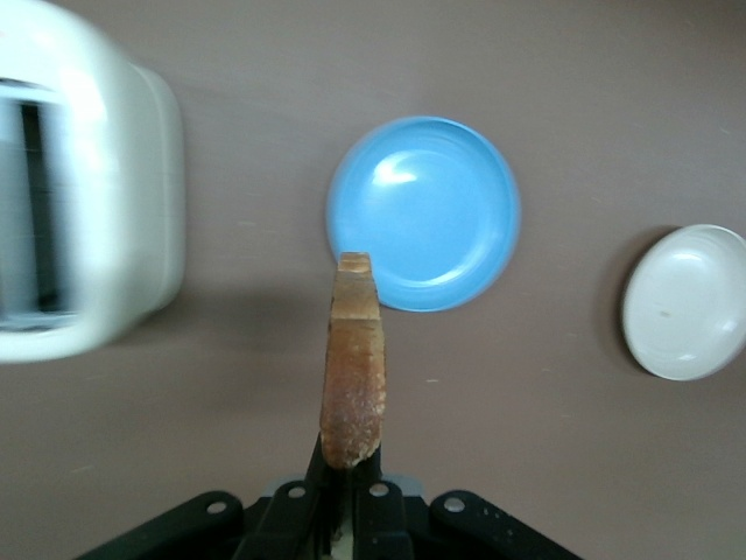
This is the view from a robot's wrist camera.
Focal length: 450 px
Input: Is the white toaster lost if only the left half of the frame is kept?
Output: No
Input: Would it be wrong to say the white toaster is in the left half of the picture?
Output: No
